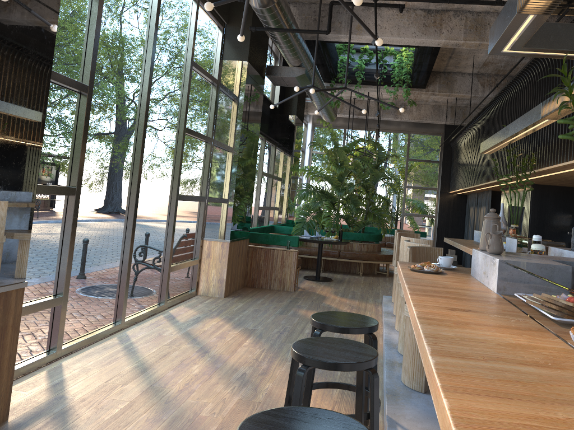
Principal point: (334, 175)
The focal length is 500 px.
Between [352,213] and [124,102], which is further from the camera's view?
[352,213]

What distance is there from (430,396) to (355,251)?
701 centimetres

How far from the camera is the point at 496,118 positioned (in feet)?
29.8

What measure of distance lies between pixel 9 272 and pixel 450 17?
6567mm

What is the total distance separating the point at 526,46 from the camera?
8.81ft

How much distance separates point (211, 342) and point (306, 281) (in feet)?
13.8

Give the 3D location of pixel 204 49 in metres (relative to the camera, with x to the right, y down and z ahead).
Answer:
(-1.70, -1.64, 6.48)

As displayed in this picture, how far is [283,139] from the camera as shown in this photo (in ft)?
35.8

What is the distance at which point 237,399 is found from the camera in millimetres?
3394

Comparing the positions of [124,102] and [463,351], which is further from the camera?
[124,102]

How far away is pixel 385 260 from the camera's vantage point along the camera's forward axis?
401 inches

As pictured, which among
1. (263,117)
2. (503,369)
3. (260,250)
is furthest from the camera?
(263,117)

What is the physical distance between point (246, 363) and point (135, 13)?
3.35 m

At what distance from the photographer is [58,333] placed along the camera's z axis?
12.6ft

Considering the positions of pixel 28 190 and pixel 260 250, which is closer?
pixel 28 190

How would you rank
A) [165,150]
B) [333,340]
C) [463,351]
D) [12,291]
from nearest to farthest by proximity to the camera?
[463,351], [333,340], [12,291], [165,150]

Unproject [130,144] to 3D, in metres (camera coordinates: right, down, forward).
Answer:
(-1.97, -0.30, 4.80)

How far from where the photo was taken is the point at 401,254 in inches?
203

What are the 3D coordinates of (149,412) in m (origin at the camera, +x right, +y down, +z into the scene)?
(-1.14, 1.47, 3.07)

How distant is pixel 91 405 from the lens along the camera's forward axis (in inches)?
122

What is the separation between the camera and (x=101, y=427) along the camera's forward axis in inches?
112

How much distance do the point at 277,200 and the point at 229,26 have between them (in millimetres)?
4646

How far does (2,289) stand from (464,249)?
4.31 m
